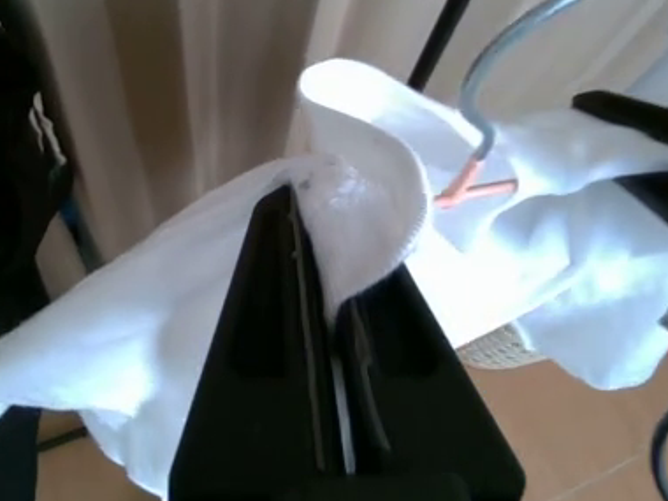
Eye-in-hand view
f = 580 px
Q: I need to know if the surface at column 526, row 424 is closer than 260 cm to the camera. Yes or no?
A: Yes
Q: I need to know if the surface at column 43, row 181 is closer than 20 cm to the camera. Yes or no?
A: No
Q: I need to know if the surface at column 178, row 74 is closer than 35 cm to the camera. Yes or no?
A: No
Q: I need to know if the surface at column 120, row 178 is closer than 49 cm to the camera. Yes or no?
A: No
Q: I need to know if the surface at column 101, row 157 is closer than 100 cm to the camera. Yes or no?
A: Yes
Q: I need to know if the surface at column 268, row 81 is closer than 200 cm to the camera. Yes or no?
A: Yes
